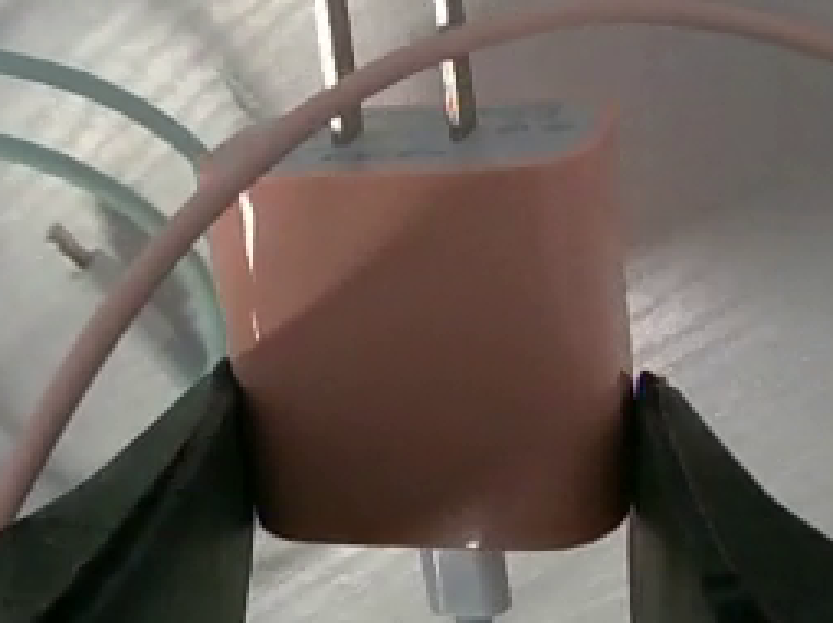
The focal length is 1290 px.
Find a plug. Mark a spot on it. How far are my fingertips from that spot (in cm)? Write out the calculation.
Where the fingertips would meet: pixel (443, 409), depth: about 14.9 cm
Plug: pixel (421, 270), depth: about 12.5 cm
Forward = object depth - fingertip depth = 12.5 - 14.9 = -2.4 cm
Right of the fingertips: about -0.1 cm
Down from the fingertips: about -1.6 cm
Straight-line distance = sqrt(forward^2 + right^2 + down^2) = sqrt((-2.4)^2 + (-0.1)^2 + (-1.6)^2) = 2.9 cm
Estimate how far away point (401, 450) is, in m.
0.132
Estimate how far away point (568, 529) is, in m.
0.132
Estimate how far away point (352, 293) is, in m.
0.127
